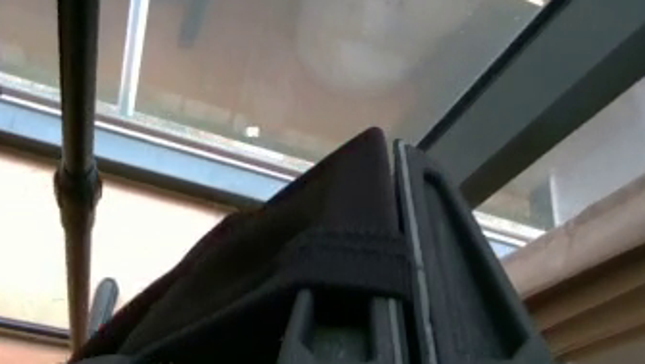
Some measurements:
For point column 445, row 66 and point column 258, row 126, whose distance to the camera is larger?
Point column 258, row 126
What distance is point column 301, row 78 from the camera at in metres?
1.22 m
Not the pixel distance, the real one: how far is point column 258, row 126 from point column 208, row 18 in metres?
0.31 m
What's the distance from my viewpoint to point column 293, row 76 in metres?
1.22 m
What's the camera's distance to point column 280, row 41 in metres?
1.14 m
I need the actual distance from point column 445, row 66 to point column 293, row 76, not the on-screen one. Use metres.
0.30 m
